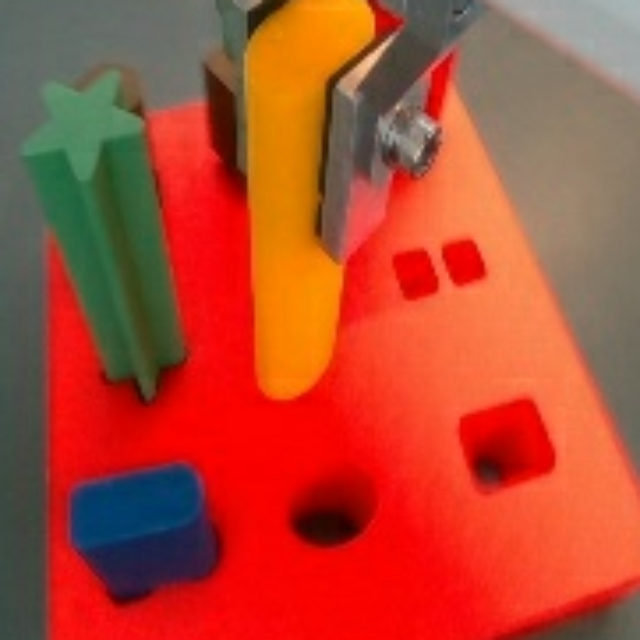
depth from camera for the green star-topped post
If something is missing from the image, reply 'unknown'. About 16.2 centimetres
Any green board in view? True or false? False
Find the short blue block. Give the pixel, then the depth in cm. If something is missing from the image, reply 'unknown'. (143, 528), 15.9 centimetres
